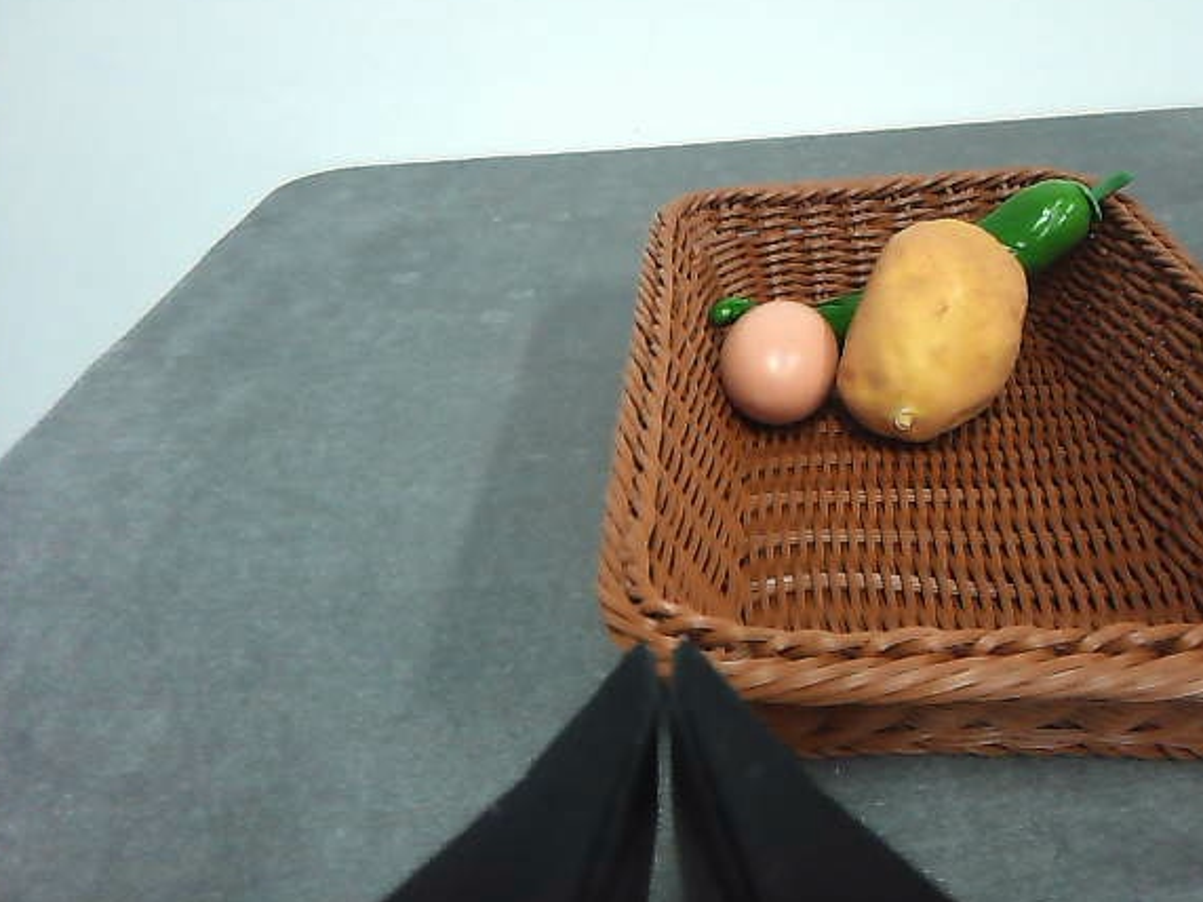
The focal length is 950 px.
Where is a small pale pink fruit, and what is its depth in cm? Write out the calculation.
Pixel: (780, 363)
Edge pixels: (721, 362), (837, 362)
Apparent size = 837 - 721 = 116 px
Real size ≈ 4.1 cm
Depth = focal length × real size / apparent size = 950 × 4.1 / 116 = 33.6 cm
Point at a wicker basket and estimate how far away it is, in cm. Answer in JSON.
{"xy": [692, 567], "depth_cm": 26.2}
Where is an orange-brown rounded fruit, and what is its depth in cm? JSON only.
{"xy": [934, 327], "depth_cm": 30.8}
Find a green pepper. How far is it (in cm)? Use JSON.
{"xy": [1041, 216], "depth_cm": 37.9}
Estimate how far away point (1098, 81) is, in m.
0.69
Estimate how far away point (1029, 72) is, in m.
0.68
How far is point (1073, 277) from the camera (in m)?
0.40
